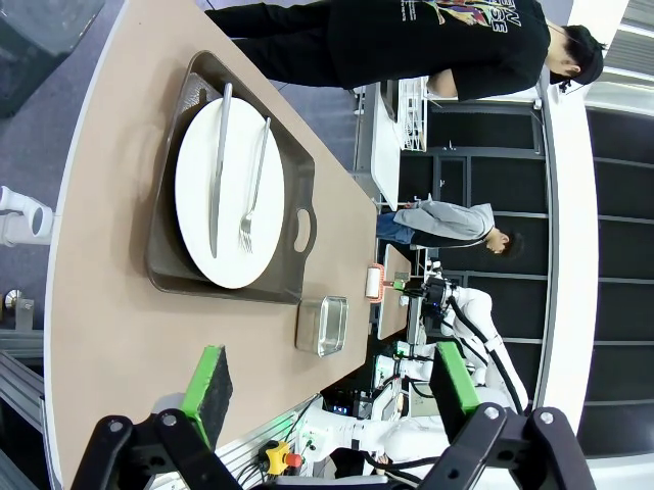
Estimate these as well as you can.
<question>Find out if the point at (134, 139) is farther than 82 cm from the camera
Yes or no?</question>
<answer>No.</answer>
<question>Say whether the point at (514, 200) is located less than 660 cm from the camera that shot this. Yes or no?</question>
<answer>Yes.</answer>
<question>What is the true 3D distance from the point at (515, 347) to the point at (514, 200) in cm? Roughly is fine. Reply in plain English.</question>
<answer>From the point at (515, 347) to the point at (514, 200) it is 175 cm.</answer>
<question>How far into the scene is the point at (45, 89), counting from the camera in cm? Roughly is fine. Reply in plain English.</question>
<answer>From the lens, the point at (45, 89) is about 85 cm away.</answer>
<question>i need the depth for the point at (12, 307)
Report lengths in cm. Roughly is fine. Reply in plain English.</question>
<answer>The range from the camera to the point at (12, 307) is 83 cm.</answer>
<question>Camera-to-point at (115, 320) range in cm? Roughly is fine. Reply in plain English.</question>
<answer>The estimated depth of the point at (115, 320) from the camera is 32 cm.</answer>
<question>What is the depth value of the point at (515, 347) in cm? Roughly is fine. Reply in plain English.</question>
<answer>The camera is separated from the point at (515, 347) by 388 cm.</answer>
